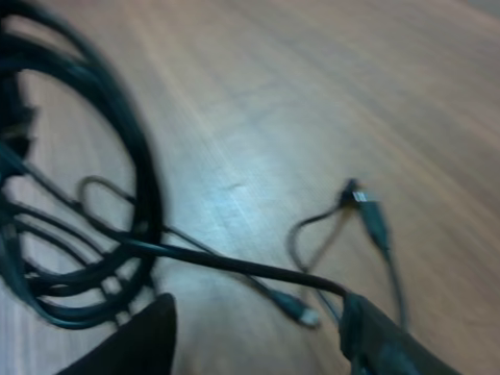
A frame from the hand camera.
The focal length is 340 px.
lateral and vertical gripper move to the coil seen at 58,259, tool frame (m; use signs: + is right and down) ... (-0.140, 0.068)
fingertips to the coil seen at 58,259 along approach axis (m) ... 0.113
